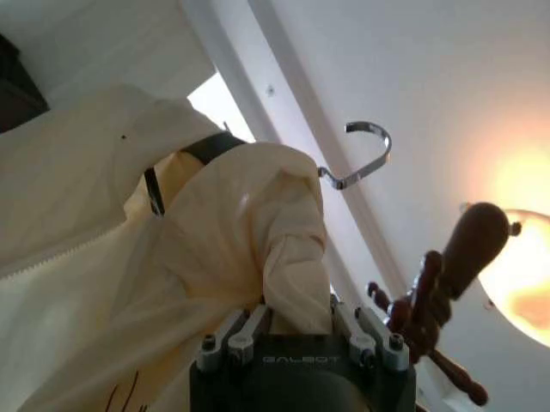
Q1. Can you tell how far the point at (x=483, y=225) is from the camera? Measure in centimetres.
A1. 56.7

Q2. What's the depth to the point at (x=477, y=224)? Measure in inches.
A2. 22.3

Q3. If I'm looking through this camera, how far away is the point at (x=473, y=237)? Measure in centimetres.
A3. 56.8

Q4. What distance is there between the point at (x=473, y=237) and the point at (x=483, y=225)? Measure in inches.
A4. 1.1

